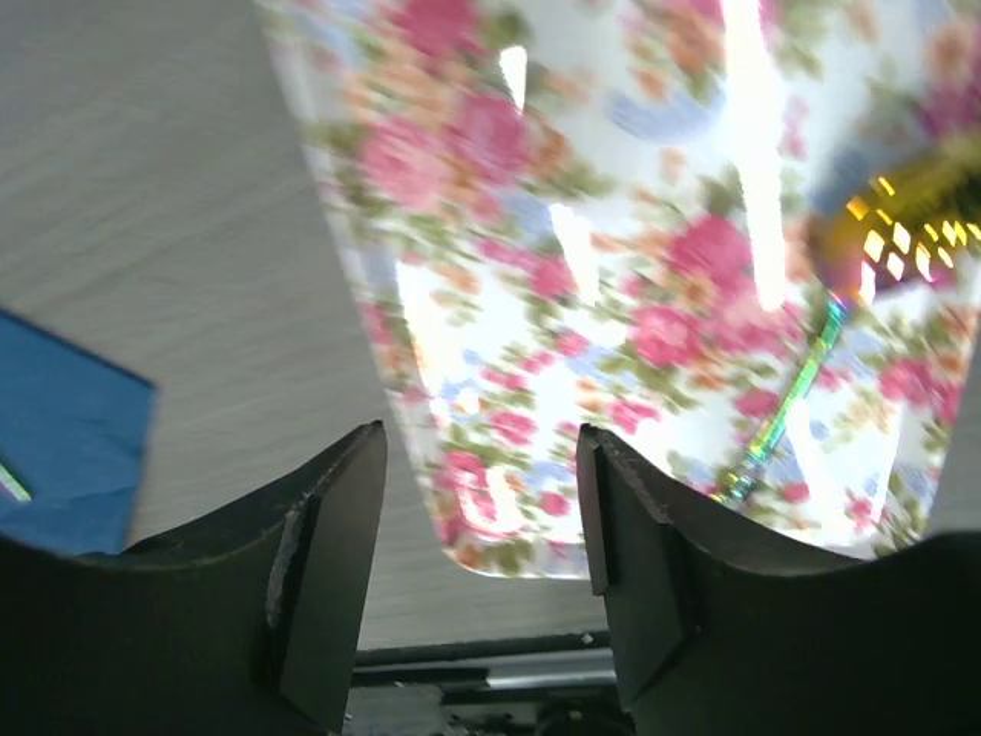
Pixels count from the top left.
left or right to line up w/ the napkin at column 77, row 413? Left, I think.
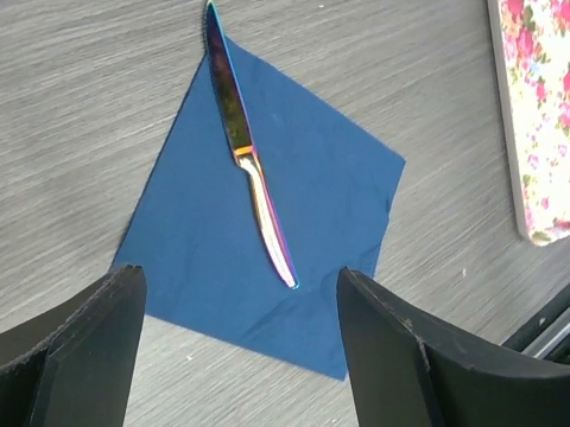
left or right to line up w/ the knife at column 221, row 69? Left, I think.
